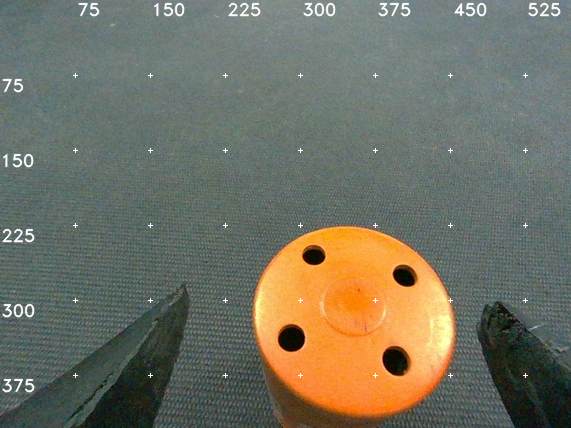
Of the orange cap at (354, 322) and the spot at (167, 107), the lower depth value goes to the orange cap at (354, 322).
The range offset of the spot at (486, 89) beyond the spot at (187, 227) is 0.10 m.
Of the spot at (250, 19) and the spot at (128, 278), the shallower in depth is the spot at (128, 278).
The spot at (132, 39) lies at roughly 0.34 m from the camera.
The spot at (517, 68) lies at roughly 0.31 m from the camera.
